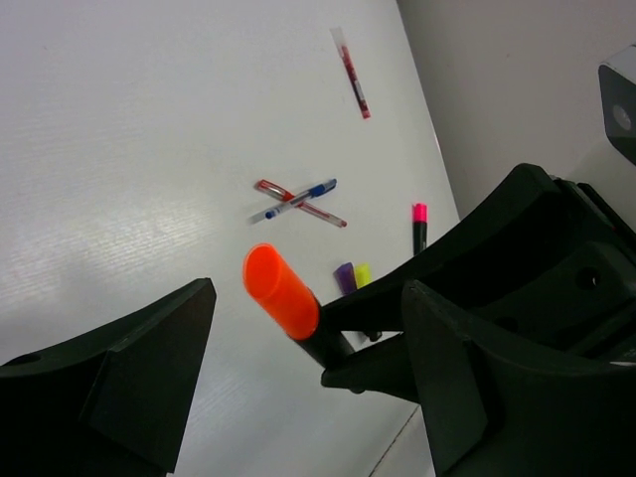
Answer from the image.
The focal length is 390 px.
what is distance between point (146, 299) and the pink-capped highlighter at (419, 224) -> 46.9 cm
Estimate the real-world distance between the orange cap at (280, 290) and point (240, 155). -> 32.1 cm
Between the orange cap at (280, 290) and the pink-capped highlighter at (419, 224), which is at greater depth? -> the pink-capped highlighter
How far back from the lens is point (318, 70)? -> 54.3 cm
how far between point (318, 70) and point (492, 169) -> 43.4 cm
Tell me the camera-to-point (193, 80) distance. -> 39.4 cm
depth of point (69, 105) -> 30.8 cm
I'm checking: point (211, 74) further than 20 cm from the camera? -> yes
